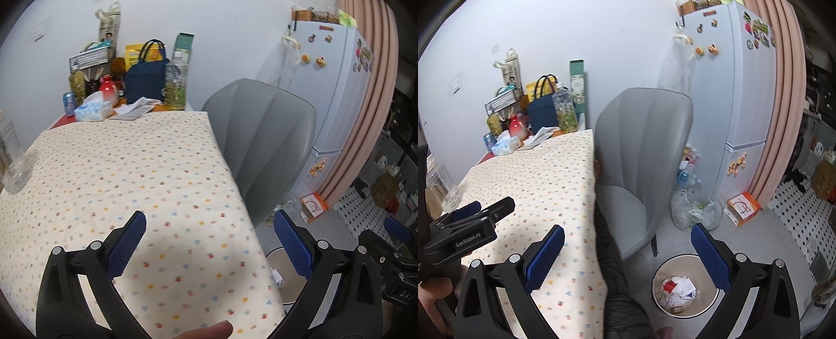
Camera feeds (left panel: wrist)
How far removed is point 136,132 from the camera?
0.424 meters

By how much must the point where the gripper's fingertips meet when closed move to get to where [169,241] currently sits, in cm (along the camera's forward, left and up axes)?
(7.6, 5.5, -7.1)

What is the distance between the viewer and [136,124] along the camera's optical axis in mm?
460

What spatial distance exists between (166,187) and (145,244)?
115mm

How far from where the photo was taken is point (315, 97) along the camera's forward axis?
2.486 feet

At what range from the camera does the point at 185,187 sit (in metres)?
0.292

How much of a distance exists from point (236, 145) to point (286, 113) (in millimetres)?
248

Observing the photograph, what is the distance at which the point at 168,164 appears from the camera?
1.100 feet

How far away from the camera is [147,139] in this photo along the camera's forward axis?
0.398 meters

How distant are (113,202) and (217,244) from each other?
0.186m

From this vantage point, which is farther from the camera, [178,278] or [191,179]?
[191,179]

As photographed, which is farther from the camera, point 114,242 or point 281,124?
point 281,124

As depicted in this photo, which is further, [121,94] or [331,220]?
[331,220]

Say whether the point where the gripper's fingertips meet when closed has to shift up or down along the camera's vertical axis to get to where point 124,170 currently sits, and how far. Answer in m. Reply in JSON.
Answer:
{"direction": "up", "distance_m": 0.029}

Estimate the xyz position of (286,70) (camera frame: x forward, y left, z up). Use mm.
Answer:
(885, -545, 677)

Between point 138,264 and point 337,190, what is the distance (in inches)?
58.43

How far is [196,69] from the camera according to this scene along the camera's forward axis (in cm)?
86.6

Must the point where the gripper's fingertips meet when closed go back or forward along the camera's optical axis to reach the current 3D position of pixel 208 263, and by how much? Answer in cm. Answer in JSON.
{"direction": "forward", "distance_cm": 5.8}

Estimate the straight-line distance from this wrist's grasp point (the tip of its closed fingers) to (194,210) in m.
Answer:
0.131

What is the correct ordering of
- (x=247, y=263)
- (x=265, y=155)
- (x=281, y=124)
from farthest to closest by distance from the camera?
(x=265, y=155) → (x=281, y=124) → (x=247, y=263)

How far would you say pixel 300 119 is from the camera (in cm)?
44.4

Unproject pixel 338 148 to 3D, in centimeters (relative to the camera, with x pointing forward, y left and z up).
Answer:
(91.4, -96.9, 13.8)

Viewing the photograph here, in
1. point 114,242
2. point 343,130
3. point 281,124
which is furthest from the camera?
point 343,130

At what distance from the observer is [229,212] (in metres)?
0.260

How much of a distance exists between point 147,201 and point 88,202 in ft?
0.384

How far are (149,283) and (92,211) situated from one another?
6.04 inches

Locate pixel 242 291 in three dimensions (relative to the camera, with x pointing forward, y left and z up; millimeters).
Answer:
(158, -43, -162)
